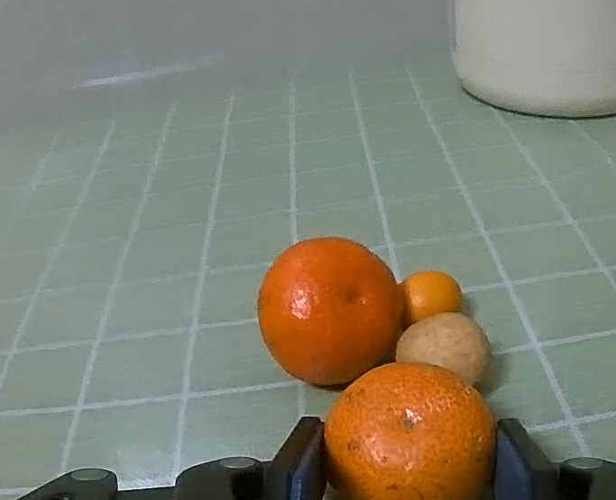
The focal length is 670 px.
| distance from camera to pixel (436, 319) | 18.7 centimeters |
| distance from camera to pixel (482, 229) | 27.0 centimeters |
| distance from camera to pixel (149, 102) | 47.1 centimeters |
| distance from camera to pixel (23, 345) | 25.1 centimeters |
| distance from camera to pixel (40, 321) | 26.2 centimeters |
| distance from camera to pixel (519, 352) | 20.8 centimeters |
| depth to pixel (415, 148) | 34.3 centimeters |
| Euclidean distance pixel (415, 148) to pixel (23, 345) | 21.2 centimeters |
